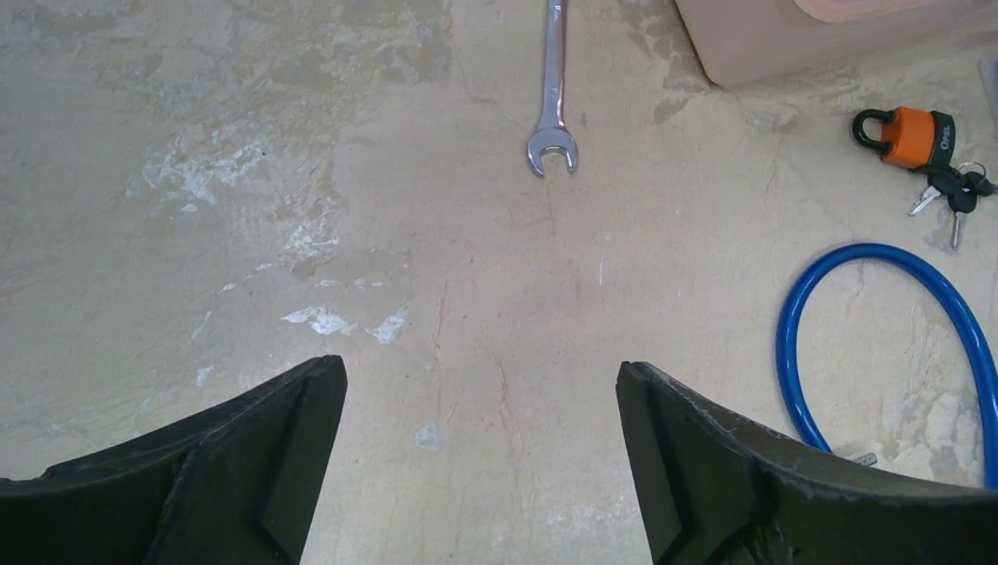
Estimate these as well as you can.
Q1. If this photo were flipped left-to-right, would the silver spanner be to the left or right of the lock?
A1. Right.

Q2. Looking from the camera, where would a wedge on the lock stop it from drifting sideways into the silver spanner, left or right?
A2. Left.

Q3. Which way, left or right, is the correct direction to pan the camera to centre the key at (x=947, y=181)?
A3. Right.

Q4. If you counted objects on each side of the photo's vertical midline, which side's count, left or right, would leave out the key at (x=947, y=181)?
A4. Left.

